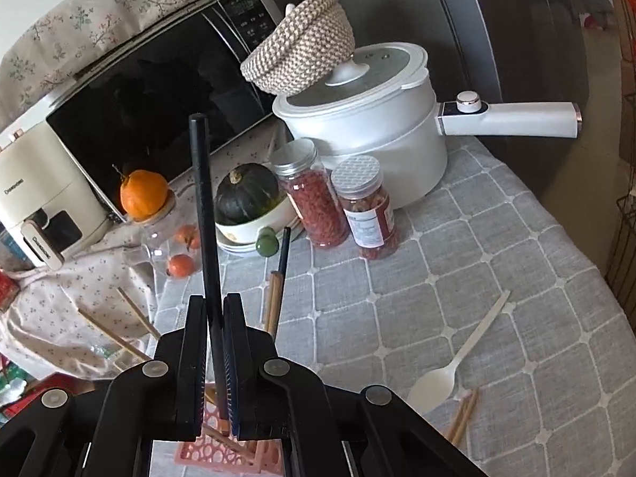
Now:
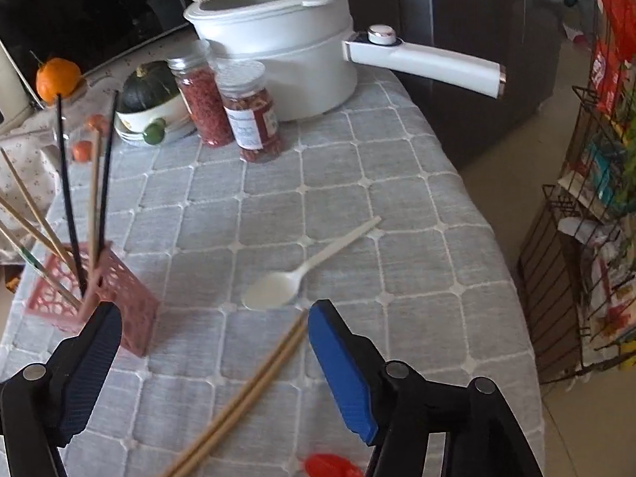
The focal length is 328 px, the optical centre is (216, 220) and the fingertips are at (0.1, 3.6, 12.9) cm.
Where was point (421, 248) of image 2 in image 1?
[549, 309]
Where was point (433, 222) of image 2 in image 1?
[552, 280]
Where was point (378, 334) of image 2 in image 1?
[530, 402]
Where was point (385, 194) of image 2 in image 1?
[506, 264]
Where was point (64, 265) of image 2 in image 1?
[209, 404]
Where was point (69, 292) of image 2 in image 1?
[225, 435]
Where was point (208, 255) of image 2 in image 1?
[354, 365]
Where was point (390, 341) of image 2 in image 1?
[540, 404]
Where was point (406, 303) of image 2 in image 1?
[547, 365]
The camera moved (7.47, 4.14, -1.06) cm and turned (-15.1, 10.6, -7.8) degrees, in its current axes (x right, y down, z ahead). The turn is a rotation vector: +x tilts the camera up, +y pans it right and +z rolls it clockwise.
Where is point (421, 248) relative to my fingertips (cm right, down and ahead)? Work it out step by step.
Match in image 1: (549, 309)
Lens distortion: too large to triangulate
Estimated depth ≈ 26.4 cm
Right of the camera ≈ 19.3 cm
Down from the camera ≈ 2.6 cm
From the fingertips = (right, down, depth) - fingertips = (19.3, 2.6, 26.4) - (0.1, 3.6, 12.9) = (19.2, -1.0, 13.5) cm
Is that point where the fingertips would close? no
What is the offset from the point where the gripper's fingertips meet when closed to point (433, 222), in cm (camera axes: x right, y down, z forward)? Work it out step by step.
Match in image 1: (552, 280)
Lens distortion: too large to triangulate
Estimated depth ≈ 27.5 cm
Right of the camera ≈ 21.6 cm
Down from the camera ≈ 0.1 cm
From the fingertips = (right, down, depth) - fingertips = (21.6, 0.1, 27.5) - (0.1, 3.6, 12.9) = (21.5, -3.5, 14.6) cm
Is that point where the fingertips would close? no
